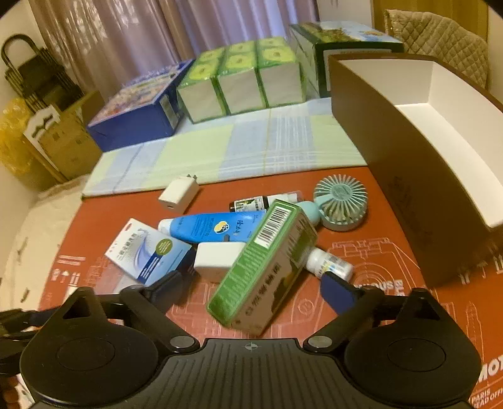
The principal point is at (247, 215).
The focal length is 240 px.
[request] In the camera's frame, with x forward, y left, z up, what is the (x, y, z) position of the blue tube in inches?
[reply] (10.6, 1.5, -0.5)
[request] Write the position of the white charger plug relative to the camera as x, y, z, in inches, using the axes x forward, y left, z up.
[reply] (12.6, 4.0, 1.3)
[request] Find the teal hand fan in the camera frame (x forward, y left, z up) and report its coordinates in inches.
[reply] (9.4, -3.8, 0.6)
[request] Where is the small white bottle located with respect to the camera? Answer as x, y, z in inches, with axes x forward, y left, z up.
[reply] (8.2, -2.9, -1.7)
